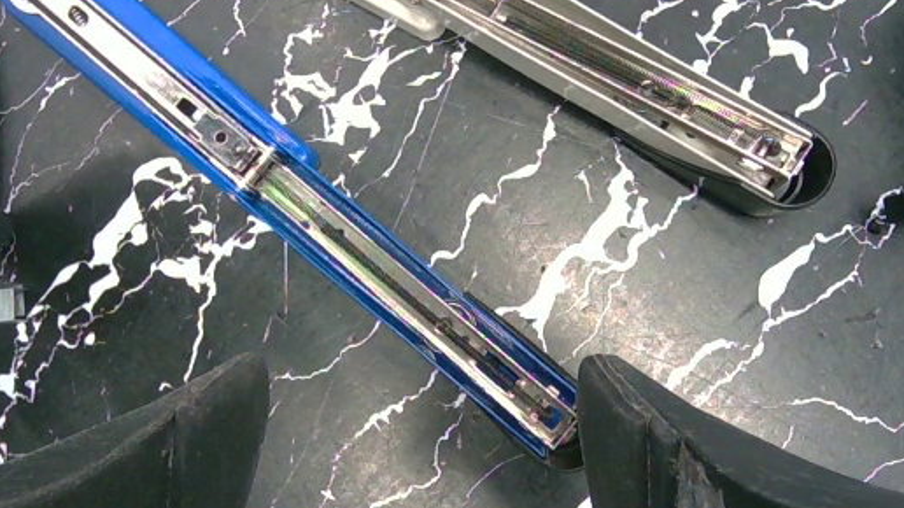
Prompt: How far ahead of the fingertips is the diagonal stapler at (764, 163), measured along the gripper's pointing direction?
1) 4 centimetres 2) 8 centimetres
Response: 2) 8 centimetres

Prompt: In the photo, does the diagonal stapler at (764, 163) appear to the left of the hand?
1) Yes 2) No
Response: 2) No

